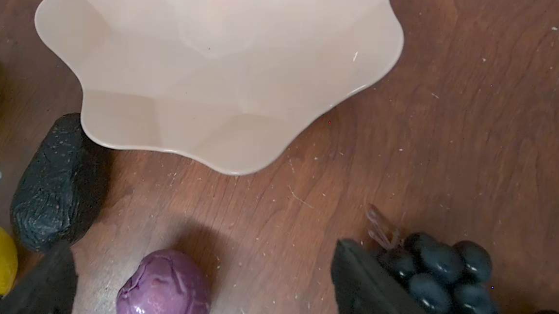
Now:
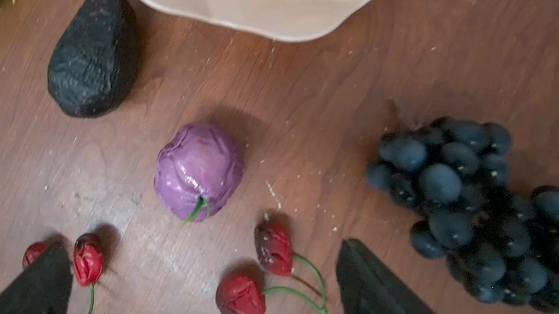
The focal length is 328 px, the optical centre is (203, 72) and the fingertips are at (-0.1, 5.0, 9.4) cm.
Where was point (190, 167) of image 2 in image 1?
[146, 313]
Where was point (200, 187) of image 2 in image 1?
out of view
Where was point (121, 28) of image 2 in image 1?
[81, 157]
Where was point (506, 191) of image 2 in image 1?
out of view
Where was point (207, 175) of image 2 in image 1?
out of view
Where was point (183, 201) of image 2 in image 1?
out of view
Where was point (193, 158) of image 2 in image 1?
[148, 302]
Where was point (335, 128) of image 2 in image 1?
[308, 244]
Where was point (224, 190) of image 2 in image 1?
out of view
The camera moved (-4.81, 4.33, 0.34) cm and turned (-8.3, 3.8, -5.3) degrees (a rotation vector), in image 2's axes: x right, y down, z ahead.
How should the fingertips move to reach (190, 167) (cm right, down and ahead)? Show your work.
Same point in image 1: (146, 313)
Lens distortion: small
With the camera's turn undone = (146, 313) rotated by (8.3, -3.8, 5.3) degrees = (111, 243)
Parallax in x = 111 - 190 = -79 px
Pixels from centre = 111 - 203 = -92 px
Depth = (focal length * move right - pixels from centre * move ahead) / parallax = (328 * (-4.81) - (-92) * 0.34) / (-79) = (-1577.68 - (-31.28)) / (-79) = -1546.4 / (-79) = 19.6 cm
Right of the camera ~ -0.7 cm
Down from the camera ~ 5.3 cm
From the fingertips = (right, down, depth) - fingertips = (-0.7, 5.3, 19.6) - (-0.1, 5.0, 9.4) = (-0.6, 0.3, 10.2) cm
Would closing now pinch that exact spot? no
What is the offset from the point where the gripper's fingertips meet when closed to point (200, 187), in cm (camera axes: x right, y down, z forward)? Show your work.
Same point in image 1: out of view, so can't triangulate
Depth ~ 19.2 cm
Right of the camera ~ -0.1 cm
Down from the camera ~ 6.3 cm
From the fingertips = (right, down, depth) - fingertips = (-0.1, 6.3, 19.2) - (-0.1, 5.0, 9.4) = (0.0, 1.3, 9.8) cm
Would closing now pinch that exact spot? no
